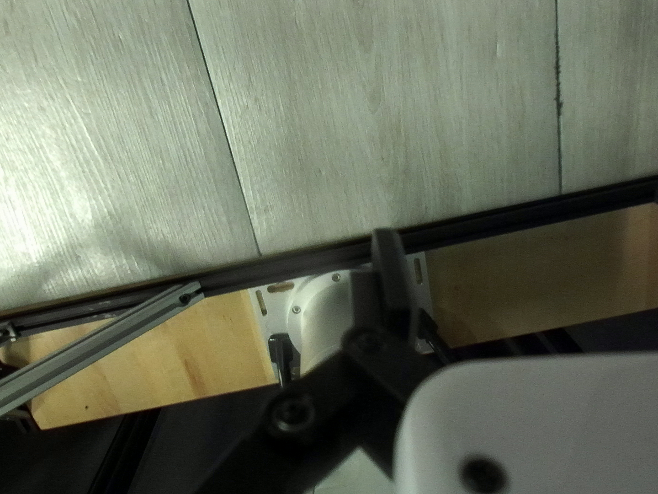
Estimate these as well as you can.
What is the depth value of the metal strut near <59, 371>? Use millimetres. 382 millimetres
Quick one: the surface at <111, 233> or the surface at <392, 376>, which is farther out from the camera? the surface at <111, 233>
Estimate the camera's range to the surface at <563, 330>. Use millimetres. 564 millimetres
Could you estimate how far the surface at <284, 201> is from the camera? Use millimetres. 482 millimetres
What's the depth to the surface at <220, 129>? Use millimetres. 451 millimetres
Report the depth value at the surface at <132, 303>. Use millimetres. 505 millimetres
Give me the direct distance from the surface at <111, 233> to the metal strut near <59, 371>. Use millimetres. 153 millimetres
